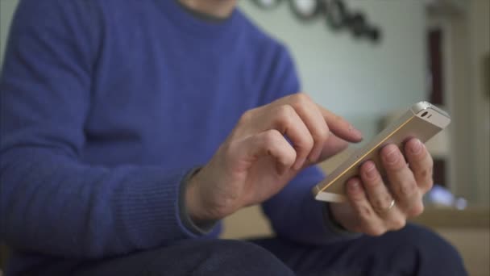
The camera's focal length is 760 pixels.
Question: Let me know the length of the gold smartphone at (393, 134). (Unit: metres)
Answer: I make the gold smartphone at (393, 134) about 0.131 metres.

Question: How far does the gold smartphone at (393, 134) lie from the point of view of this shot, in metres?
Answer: It's 0.641 metres away.

